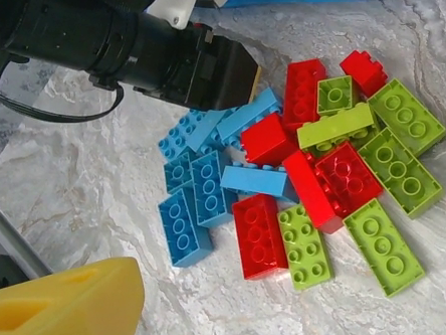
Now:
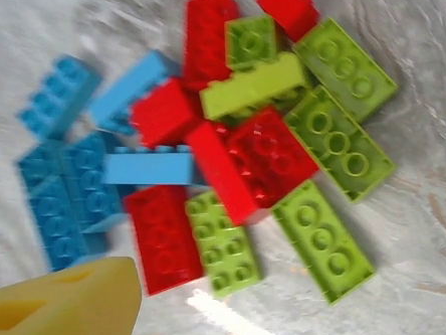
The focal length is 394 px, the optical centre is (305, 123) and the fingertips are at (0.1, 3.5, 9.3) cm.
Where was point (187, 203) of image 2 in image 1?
[279, 214]
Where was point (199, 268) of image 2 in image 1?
[285, 261]
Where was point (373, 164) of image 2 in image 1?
[425, 187]
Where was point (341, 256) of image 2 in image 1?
[397, 259]
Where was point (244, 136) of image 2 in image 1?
[327, 162]
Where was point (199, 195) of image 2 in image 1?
[288, 209]
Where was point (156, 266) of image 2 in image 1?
[251, 256]
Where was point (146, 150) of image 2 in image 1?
[252, 166]
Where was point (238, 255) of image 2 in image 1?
[315, 255]
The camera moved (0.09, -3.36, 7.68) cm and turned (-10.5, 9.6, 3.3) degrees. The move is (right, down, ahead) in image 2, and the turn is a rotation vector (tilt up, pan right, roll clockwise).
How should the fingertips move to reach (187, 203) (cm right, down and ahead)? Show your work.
Match in image 1: (279, 214)
Lens distortion: small
Corrected for the turn = (279, 214) rotated by (10.5, -9.6, -3.3) degrees = (216, 145)
Parallax in y = 145 - 203 = -58 px
Pixels from centre = 145 - 123 = 22 px
Depth = (focal length × move down - pixels from centre × move ahead) / parallax = (394 × (-3.36) - 22 × 7.68) / (-58) = (-1323.84 - 168.96) / (-58) = -1492.8 / (-58) = 25.7 cm
Right of the camera = (x - centre x) × depth / focal length = (187 - 305) × 25.7 / 394 = -7.7 cm
Down from the camera = (y - centre y) × depth / focal length = (203 - 123) × 25.7 / 394 = 5.2 cm
From the fingertips = (right, down, depth) - fingertips = (-7.7, 5.2, 25.7) - (0.1, 3.5, 9.3) = (-7.8, 1.7, 16.4) cm
Between the fingers? no
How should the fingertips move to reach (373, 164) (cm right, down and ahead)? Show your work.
Match in image 1: (425, 187)
Lens distortion: small
Corrected for the turn = (425, 187) rotated by (10.5, -9.6, -3.3) degrees = (356, 108)
Parallax in y = 108 - 164 = -56 px
Pixels from centre = 108 - 123 = -15 px
Depth = (focal length × move down - pixels from centre × move ahead) / parallax = (394 × (-3.36) - (-15) × 7.68) / (-56) = (-1323.84 - (-115.2)) / (-56) = -1208.64 / (-56) = 21.6 cm
Right of the camera = (x - centre x) × depth / focal length = (373 - 305) × 21.6 / 394 = 3.7 cm
Down from the camera = (y - centre y) × depth / focal length = (164 - 123) × 21.6 / 394 = 2.2 cm
From the fingertips = (right, down, depth) - fingertips = (3.7, 2.2, 21.6) - (0.1, 3.5, 9.3) = (3.6, -1.3, 12.3) cm
Between the fingers? no
